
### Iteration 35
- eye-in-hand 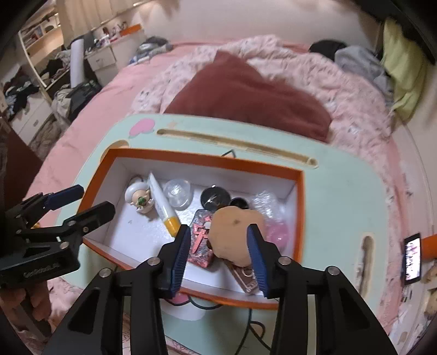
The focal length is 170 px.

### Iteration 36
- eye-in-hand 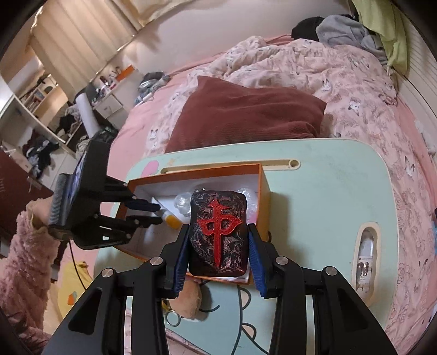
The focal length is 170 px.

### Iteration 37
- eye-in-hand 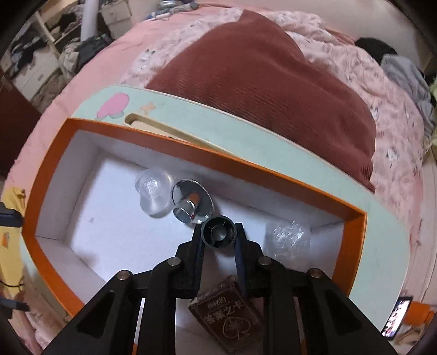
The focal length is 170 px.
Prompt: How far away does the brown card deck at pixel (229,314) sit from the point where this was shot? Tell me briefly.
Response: Maybe 8.9 cm.

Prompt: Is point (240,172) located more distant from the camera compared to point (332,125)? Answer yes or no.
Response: No

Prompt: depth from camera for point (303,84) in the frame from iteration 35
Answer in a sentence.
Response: It's 49.2 cm away.

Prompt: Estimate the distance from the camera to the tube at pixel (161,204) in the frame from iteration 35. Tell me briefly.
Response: Looks like 20.0 cm.

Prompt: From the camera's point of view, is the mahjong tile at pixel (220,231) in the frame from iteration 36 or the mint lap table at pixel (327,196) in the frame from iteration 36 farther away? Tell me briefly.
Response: Farther: the mint lap table

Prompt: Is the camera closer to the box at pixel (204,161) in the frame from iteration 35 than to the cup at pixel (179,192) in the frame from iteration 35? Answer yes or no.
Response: Yes

